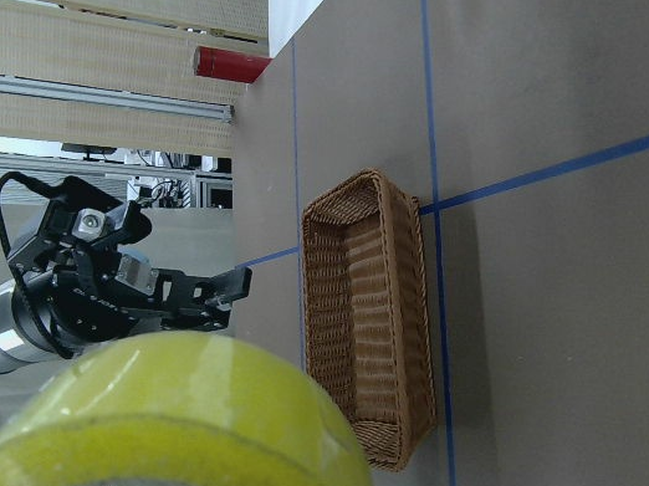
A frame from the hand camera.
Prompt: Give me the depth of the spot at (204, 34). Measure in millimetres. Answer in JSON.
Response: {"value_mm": 1843}

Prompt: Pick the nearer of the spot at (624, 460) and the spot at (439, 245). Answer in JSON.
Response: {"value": "spot at (624, 460)"}

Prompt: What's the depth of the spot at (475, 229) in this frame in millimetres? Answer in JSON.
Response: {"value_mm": 610}

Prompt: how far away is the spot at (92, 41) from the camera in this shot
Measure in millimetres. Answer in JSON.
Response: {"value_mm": 1700}

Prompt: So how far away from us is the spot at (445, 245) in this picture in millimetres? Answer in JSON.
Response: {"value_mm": 651}

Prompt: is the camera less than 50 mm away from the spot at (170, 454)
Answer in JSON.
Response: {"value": false}

